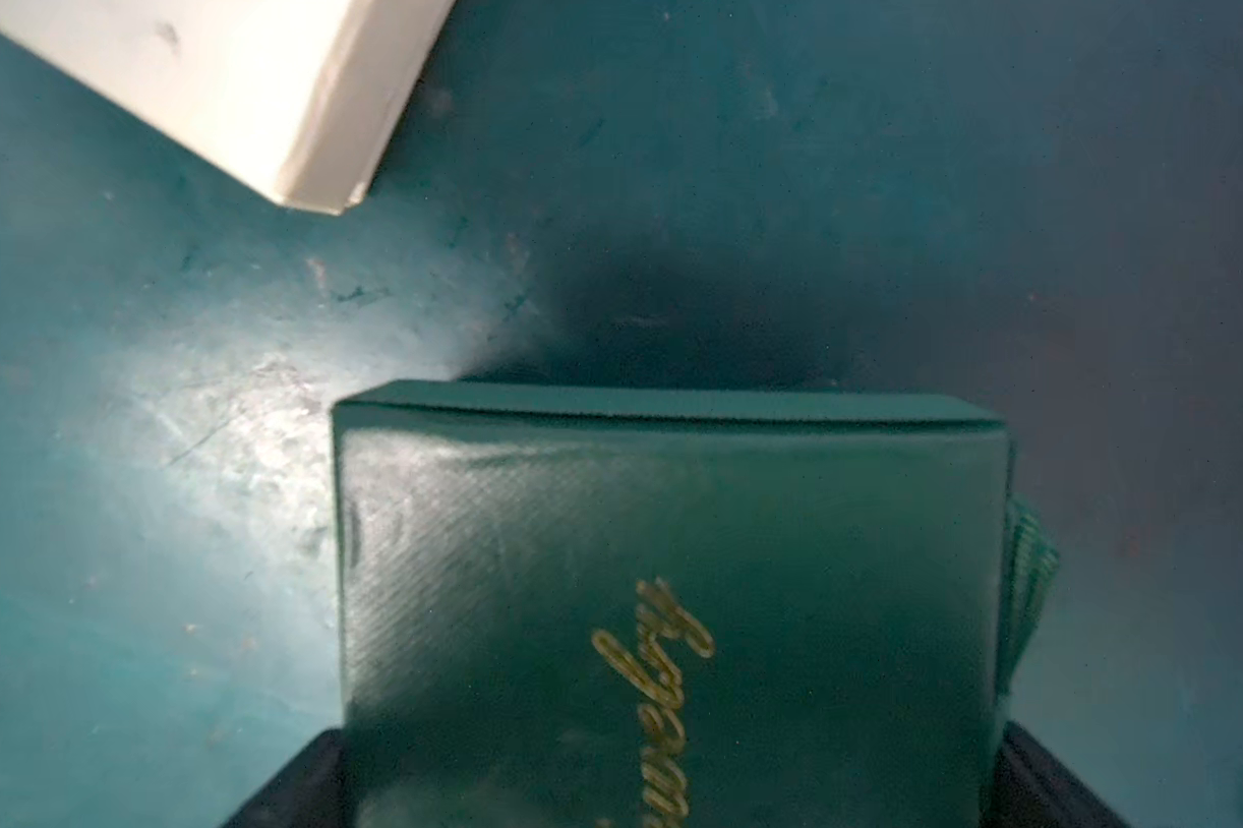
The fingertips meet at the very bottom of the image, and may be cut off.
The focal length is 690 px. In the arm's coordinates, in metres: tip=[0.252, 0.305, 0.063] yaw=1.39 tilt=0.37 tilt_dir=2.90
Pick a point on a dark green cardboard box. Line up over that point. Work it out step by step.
Dark green cardboard box: at (667, 548)
Spot straight below the gripper: (684, 796)
Error right in the image: about -0.004 m
Error up in the image: about 0.036 m
Image right, in the arm's axes = (cos(yaw), sin(yaw)) = (cos(1.39), sin(1.39)) = (0.180, 0.984)
Image up, in the arm's axes = (-sin(yaw), cos(yaw)) = (-0.984, 0.180)
Move = error right * image right + error up * image up = -0.004 * (0.180, 0.984) + 0.036 * (-0.984, 0.180) = (-0.036, 0.003) m
New position = tip + move = (0.252, 0.305) + (-0.036, 0.003) = (0.216, 0.308) m
Distance to move = sqrt((-0.036)^2 + 0.003^2) = 0.036 m
Lined up to begin with (within 0.02 m)? 0.036 >= 0.02, so no
